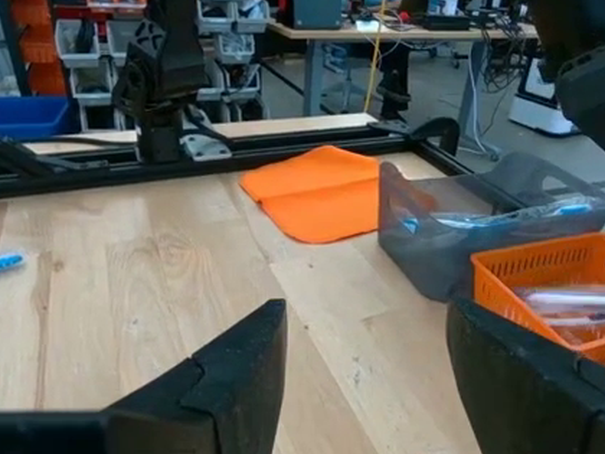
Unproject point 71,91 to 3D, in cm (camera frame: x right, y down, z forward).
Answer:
(-99.7, -58.5, 205.5)

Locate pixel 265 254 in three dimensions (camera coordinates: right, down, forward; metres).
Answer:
(-0.036, 0.027, 0.465)

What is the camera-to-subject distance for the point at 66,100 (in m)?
2.100

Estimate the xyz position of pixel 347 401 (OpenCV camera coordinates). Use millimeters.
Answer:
(32, 120, 318)

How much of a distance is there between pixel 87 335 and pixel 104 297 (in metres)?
0.045

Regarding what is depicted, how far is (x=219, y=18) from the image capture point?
2019 millimetres

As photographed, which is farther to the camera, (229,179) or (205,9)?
(205,9)

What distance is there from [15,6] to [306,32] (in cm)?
132.1

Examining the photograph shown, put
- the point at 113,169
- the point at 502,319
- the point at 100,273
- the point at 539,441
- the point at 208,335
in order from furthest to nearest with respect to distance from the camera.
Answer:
1. the point at 113,169
2. the point at 100,273
3. the point at 208,335
4. the point at 502,319
5. the point at 539,441

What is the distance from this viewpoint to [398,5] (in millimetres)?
2685

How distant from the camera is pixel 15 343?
0.352 meters

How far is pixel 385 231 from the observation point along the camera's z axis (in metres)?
0.470

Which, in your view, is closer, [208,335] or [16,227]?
[208,335]

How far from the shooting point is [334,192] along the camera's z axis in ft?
1.881

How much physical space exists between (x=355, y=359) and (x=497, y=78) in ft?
10.992

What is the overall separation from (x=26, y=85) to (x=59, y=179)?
2166 mm

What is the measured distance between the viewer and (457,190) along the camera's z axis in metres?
0.490

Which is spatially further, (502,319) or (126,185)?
(126,185)

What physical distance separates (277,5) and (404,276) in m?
2.083

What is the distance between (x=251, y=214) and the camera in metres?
0.530

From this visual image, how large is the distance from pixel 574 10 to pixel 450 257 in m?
0.197

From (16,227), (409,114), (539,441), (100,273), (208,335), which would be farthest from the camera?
(409,114)

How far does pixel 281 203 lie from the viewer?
545 mm
